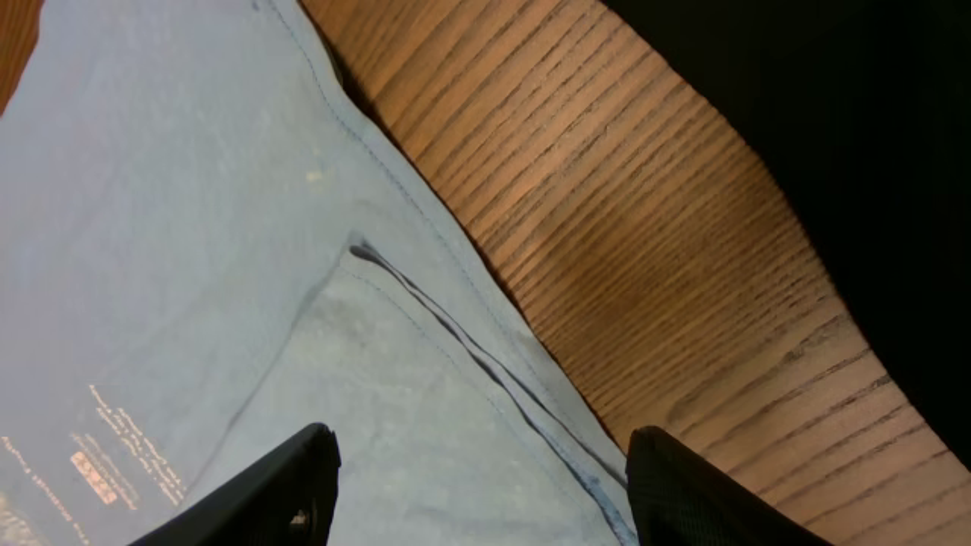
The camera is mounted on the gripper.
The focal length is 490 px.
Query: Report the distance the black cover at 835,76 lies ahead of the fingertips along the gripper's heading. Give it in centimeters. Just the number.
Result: 7.6
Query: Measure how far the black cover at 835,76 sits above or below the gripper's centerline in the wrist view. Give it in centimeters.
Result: up 6.4
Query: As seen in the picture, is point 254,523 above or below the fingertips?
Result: below
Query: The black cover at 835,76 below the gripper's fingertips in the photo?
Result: no
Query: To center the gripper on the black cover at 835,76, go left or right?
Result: right
